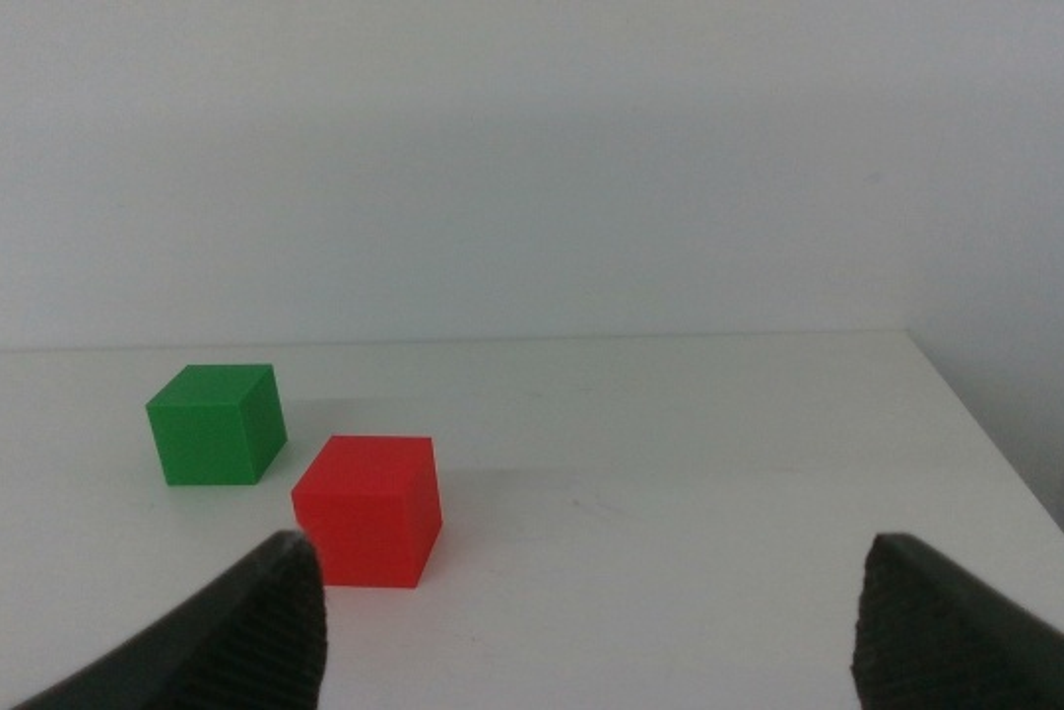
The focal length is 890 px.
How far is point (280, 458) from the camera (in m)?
0.516
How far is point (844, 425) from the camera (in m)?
0.526
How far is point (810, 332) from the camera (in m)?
0.645
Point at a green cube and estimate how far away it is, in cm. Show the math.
Pixel: (217, 421)
Edges: (150, 425), (282, 425)
Size in the image = 282 - 150 = 132 px
Physical size: about 7.1 cm
Distance from the camera = focal length * physical size / size in the image = 890 * 7.1 / 132 = 47.9 cm
